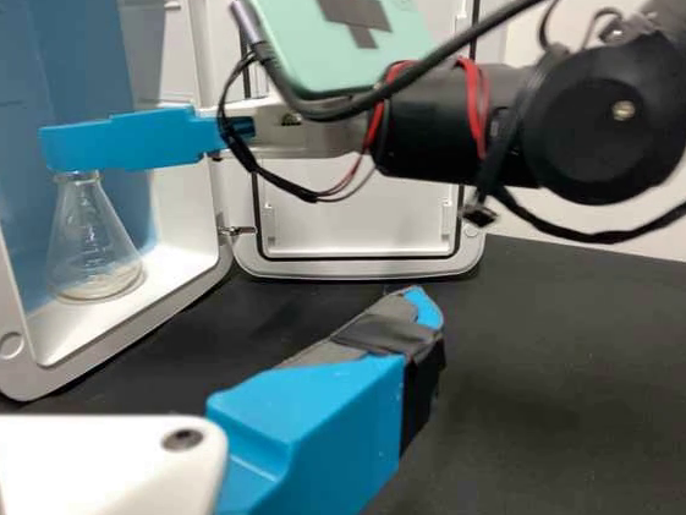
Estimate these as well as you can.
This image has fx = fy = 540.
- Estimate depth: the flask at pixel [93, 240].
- Somewhere near 49 cm.
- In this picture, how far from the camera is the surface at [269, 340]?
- 48 cm, roughly.
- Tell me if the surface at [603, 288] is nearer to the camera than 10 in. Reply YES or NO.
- NO
